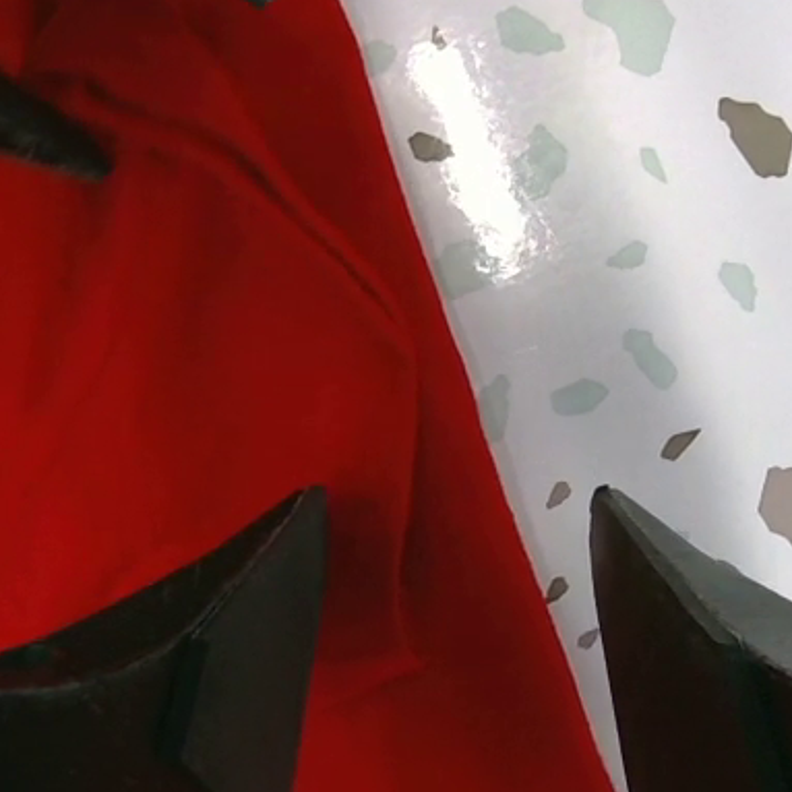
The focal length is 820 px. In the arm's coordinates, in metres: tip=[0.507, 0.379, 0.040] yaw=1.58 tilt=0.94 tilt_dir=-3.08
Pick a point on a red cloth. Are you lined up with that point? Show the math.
Red cloth: pixel (58, 379)
Spot straight below the gripper: (461, 505)
Gap right in the image ~ -0.085 m
Gap up in the image ~ 0.026 m
Image right, in the arm's axes = (cos(yaw), sin(yaw)) = (cos(1.58), sin(1.58)) = (-0.009, 1.000)
Image up, in the arm's axes = (-sin(yaw), cos(yaw)) = (-1.000, -0.009)
Move = gap right * image right + gap up * image up = -0.085 * (-0.009, 1.000) + 0.026 * (-1.000, -0.009) = (-0.025, -0.085) m
Target = tip + move = (0.507, 0.379) + (-0.025, -0.085) = (0.482, 0.294) m
Distance to move = sqrt((-0.025)**2 + (-0.085)**2) = 0.089 m
Lined up (within 0.02 m)? 0.089 >= 0.02, so no
